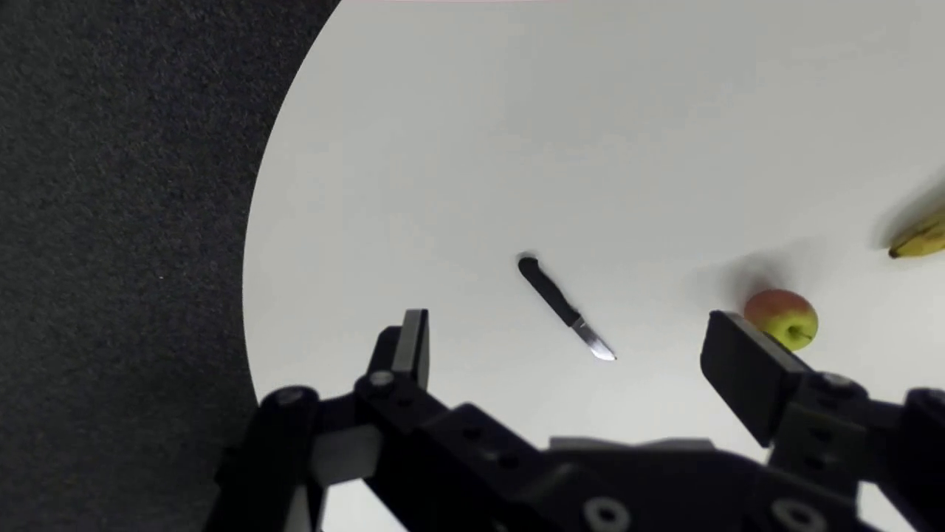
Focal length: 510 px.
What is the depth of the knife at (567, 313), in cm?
64.8
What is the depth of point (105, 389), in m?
1.550
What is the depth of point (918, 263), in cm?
56.4
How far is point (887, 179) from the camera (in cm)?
54.0
